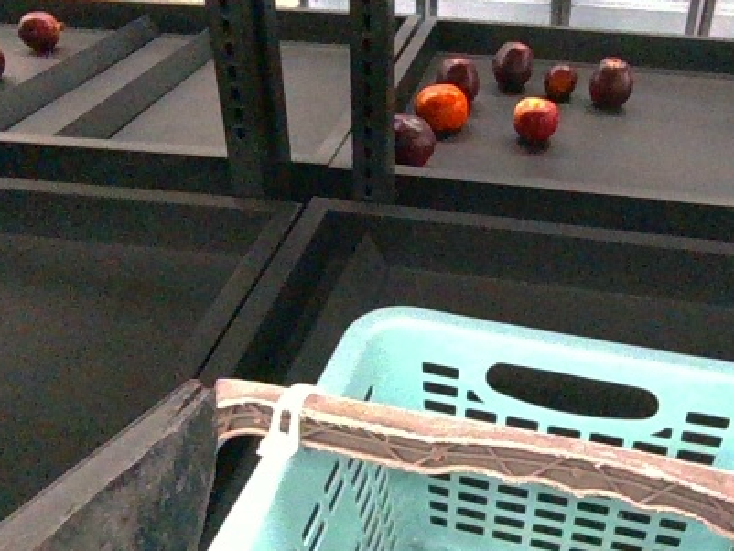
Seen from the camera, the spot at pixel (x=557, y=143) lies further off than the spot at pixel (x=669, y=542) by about 0.752 m.
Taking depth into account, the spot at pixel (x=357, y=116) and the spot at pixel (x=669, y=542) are 0.554 m apart.
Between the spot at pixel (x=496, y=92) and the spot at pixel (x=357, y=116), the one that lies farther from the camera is the spot at pixel (x=496, y=92).
